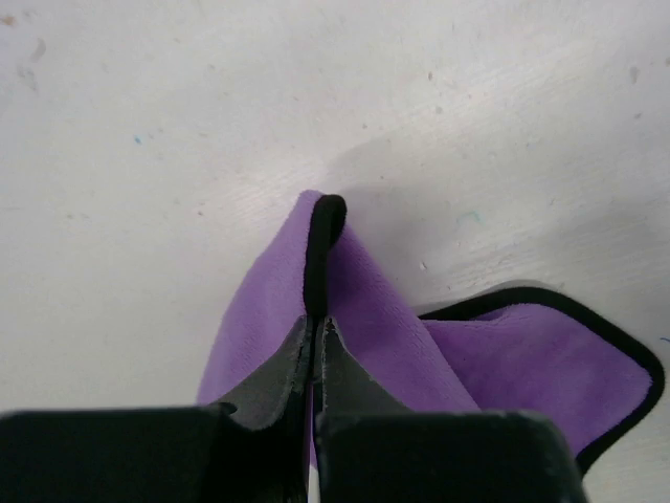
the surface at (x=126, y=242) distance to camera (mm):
279
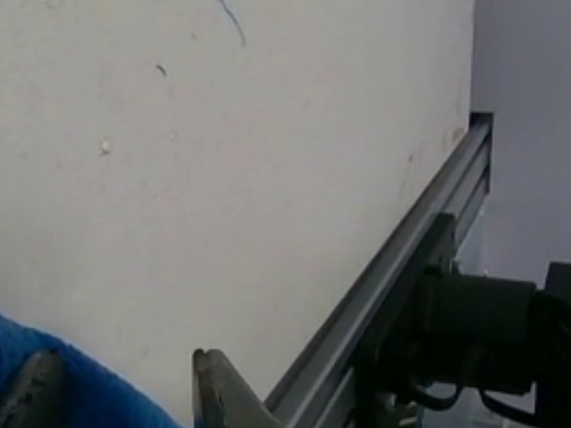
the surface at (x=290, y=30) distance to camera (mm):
287
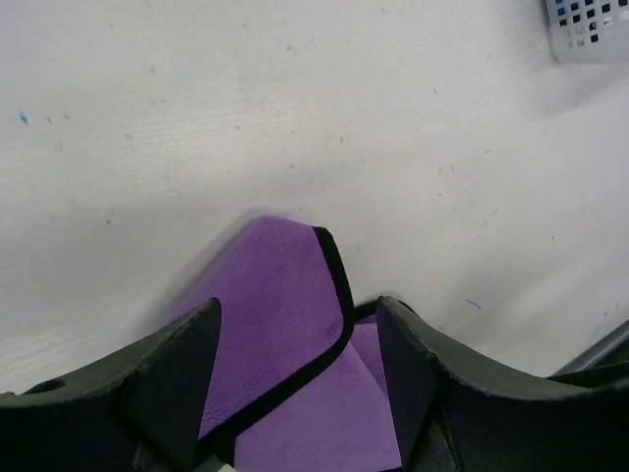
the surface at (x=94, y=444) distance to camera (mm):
62
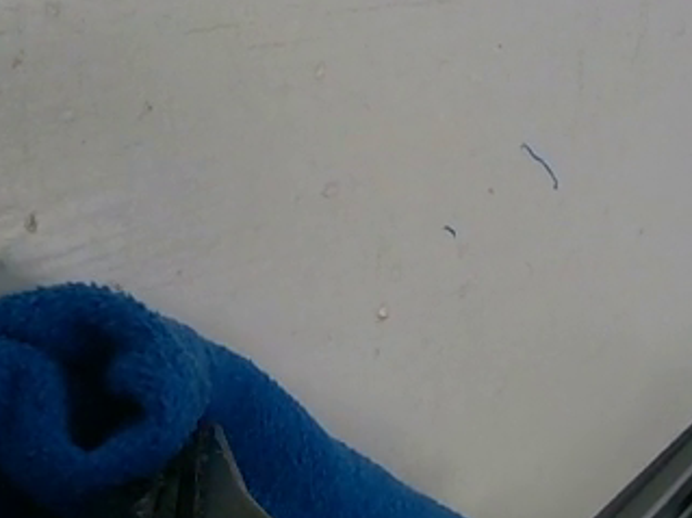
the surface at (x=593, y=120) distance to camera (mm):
266
